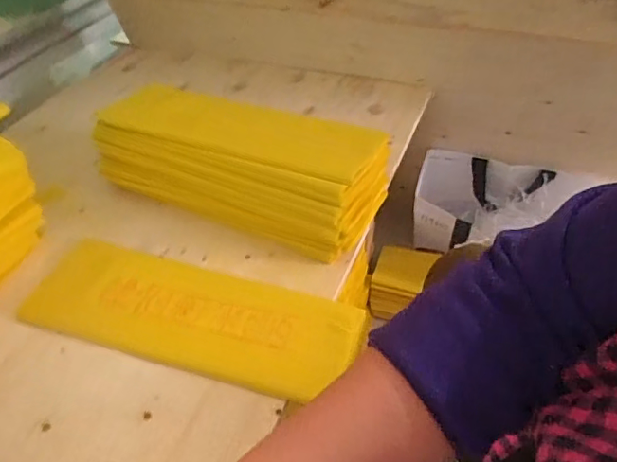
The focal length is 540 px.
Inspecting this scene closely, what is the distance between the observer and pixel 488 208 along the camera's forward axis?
3.702 ft

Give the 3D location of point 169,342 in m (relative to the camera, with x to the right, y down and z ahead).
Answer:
(-0.141, 0.113, 0.545)

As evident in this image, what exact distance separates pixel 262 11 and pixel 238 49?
0.109m

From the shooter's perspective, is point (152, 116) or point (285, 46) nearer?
point (152, 116)

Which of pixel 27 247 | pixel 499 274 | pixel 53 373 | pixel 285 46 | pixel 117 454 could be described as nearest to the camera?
pixel 499 274

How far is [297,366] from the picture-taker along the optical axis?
51.5 centimetres

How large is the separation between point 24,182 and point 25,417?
24.6 centimetres

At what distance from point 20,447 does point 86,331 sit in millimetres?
120

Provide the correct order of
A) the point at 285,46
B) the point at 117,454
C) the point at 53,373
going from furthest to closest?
the point at 285,46
the point at 53,373
the point at 117,454

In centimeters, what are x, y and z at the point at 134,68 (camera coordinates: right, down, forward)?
(-36.8, -34.3, 113.5)

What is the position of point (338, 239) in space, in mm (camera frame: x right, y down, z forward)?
(33, 10, 585)

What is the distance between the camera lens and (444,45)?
859 millimetres

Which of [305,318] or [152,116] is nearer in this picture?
[305,318]

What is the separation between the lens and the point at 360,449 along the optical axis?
277 mm

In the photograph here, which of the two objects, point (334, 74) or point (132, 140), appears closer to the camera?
point (132, 140)

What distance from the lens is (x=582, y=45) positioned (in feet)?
2.537

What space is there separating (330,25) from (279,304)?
1.810ft

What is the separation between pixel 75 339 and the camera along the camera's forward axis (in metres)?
0.554

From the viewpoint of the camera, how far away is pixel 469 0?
30.66 inches

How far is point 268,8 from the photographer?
2.992 ft

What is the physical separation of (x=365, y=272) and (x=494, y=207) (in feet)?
1.036

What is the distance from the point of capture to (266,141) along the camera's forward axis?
2.051 ft

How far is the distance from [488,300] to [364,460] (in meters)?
0.110
